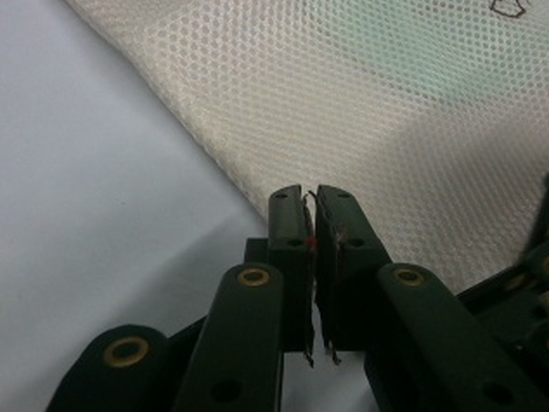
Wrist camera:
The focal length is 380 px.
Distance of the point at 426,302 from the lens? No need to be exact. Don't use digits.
Six centimetres.
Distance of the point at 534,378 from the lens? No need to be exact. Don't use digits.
Five centimetres.
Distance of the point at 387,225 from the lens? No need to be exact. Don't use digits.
Fourteen centimetres.
